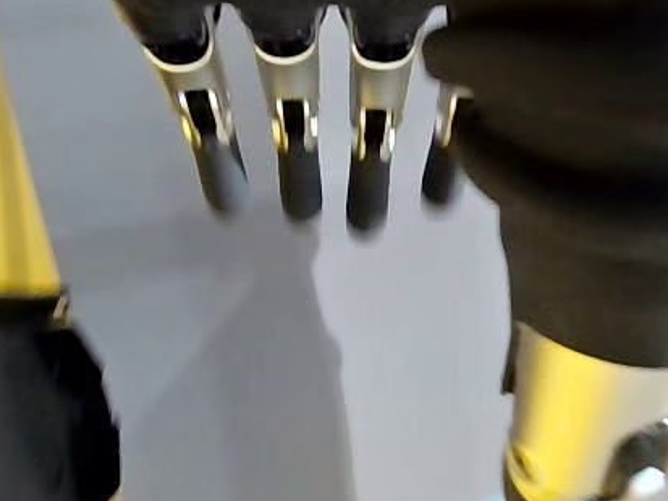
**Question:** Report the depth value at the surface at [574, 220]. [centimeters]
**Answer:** about 6.0 centimeters

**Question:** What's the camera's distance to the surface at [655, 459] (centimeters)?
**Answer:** about 8.3 centimeters

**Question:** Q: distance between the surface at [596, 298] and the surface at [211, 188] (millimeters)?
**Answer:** about 131 millimeters

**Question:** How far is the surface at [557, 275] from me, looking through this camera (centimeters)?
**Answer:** about 7.0 centimeters

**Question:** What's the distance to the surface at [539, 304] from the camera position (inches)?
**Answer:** about 3.1 inches

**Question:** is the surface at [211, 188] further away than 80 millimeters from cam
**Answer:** yes

